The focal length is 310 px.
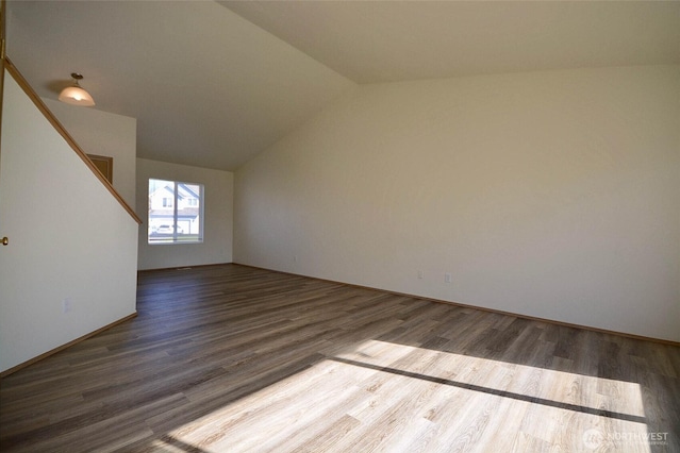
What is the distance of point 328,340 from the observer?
3027mm

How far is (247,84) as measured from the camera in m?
4.99

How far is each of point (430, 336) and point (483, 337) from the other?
21.9 inches

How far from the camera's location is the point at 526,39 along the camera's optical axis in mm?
3224

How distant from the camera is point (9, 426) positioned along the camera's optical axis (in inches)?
65.7

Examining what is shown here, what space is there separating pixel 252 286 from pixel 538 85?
512 centimetres

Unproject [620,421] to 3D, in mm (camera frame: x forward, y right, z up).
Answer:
(1891, 1692, -1177)

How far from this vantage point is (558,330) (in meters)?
3.59

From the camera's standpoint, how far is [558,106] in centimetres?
379

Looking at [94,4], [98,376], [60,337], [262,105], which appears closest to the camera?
[98,376]

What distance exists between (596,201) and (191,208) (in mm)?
7738

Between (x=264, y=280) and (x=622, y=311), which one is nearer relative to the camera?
(x=622, y=311)

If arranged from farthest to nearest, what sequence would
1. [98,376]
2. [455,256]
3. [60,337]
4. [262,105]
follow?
[262,105] → [455,256] → [60,337] → [98,376]

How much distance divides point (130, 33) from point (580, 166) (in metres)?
5.49

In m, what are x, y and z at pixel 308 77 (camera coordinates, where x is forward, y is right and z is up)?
(5.12, -0.52, 2.44)

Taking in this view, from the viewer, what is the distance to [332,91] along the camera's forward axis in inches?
225

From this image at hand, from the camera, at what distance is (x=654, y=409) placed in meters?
2.02

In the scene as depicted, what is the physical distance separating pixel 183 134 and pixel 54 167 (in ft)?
12.2

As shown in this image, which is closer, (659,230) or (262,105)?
(659,230)

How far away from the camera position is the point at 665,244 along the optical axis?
3.26 meters

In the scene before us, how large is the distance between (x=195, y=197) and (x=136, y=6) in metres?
4.87

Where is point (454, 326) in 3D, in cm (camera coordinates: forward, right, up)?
(357, 131, -114)

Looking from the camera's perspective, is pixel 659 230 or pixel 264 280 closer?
pixel 659 230
